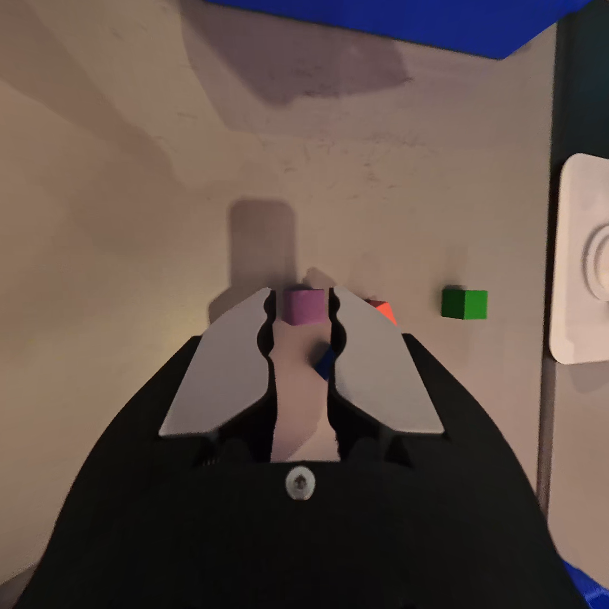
1. Estimate the distance between the camera and the spot at (47,443).
The spot at (47,443) has a depth from the camera of 6.4 inches.
2. Estimate the distance between the camera and the spot at (201,236).
The spot at (201,236) has a depth from the camera of 7.1 inches.
3. Estimate the distance between the camera and the spot at (492,106).
The spot at (492,106) has a depth from the camera of 9.5 inches.
4. Estimate the distance between the camera and the spot at (561,266).
The spot at (561,266) has a depth from the camera of 10.8 inches.
5. Estimate the distance between the camera and the spot at (6,563).
The spot at (6,563) has a depth from the camera of 6.3 inches.
